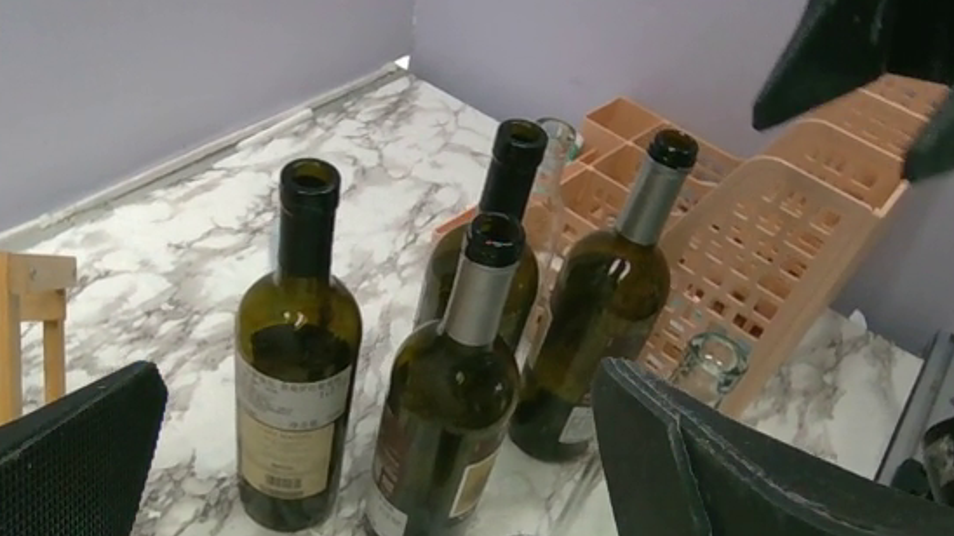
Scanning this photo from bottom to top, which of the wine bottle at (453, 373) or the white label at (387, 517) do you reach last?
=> The wine bottle.
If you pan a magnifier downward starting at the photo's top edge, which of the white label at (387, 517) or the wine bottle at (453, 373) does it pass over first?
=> The wine bottle.
